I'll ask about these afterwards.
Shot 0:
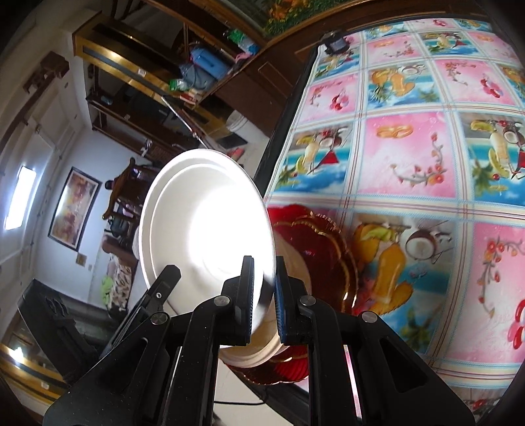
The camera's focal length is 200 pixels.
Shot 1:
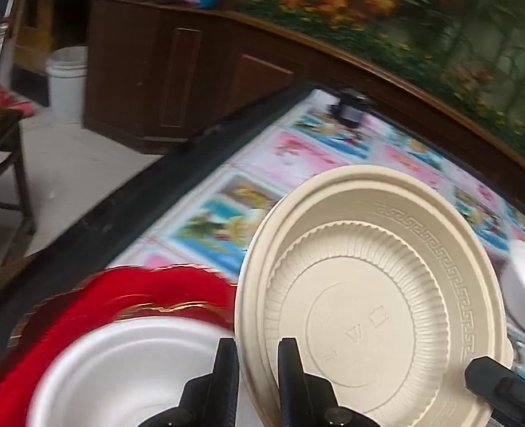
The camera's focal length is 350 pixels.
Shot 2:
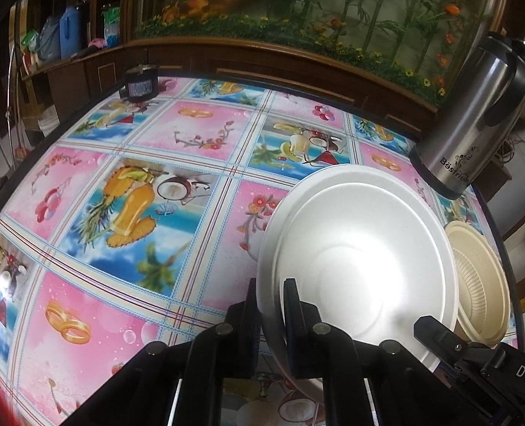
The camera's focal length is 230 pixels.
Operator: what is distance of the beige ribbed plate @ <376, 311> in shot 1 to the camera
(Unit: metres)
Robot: About 0.18 m
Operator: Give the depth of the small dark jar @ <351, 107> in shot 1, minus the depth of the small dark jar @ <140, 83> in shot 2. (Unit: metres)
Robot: 0.29 m
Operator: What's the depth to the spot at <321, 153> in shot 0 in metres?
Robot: About 0.29 m
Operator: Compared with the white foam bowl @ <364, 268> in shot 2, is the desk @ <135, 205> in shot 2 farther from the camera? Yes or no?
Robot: Yes
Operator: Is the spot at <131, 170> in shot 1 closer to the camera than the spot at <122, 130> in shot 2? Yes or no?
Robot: No
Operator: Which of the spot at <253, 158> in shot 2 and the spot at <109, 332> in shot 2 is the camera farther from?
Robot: The spot at <253, 158> in shot 2
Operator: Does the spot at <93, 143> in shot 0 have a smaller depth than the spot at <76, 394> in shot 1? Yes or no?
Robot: No
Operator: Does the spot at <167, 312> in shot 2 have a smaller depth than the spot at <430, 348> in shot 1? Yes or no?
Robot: Yes
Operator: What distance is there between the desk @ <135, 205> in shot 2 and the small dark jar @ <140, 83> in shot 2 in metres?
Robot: About 0.24 m
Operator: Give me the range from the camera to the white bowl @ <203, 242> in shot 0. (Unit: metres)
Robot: About 0.19 m
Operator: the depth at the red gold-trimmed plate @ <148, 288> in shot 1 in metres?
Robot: About 0.22 m
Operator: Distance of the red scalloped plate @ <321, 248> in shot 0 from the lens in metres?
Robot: About 0.20 m
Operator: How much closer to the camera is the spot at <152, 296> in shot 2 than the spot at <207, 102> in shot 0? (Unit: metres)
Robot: 1.66 m
